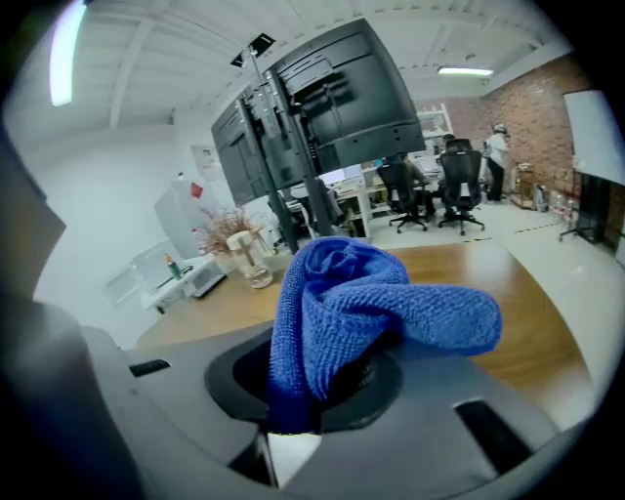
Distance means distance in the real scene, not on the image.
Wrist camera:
how far away is point 250,224 from point 260,255
Answer in a sentence.
Answer:
The distance from point 260,255 to point 250,224 is 12.4 cm.
how far away is point 175,250 from point 183,235
Answer in a sentence.
Answer:
The distance from point 183,235 to point 175,250 is 58.9 cm.
how far away is point 294,210 from point 324,210
Answer in a sentence.
Answer:
The distance from point 324,210 to point 294,210 is 238.4 cm.
What is the depth value of point 250,224? Answer in a sentence.
Answer:
Along the camera's viewing axis, point 250,224 is 45.4 cm out.
What depth does the camera see point 175,250 at? Answer in a sentence.
Answer:
By my estimate, point 175,250 is 81.8 cm from the camera.
distance camera point 324,210
Answer in a sentence.
Answer:
The depth at point 324,210 is 58.9 cm.
Find which of point 260,255 and point 183,235 lies farther from the camera. Answer in a sentence.
Answer:
Out of point 260,255 and point 183,235, the one further from the camera is point 183,235.
Does point 294,210 appear deeper in the image than point 409,230?
Answer:
Yes.
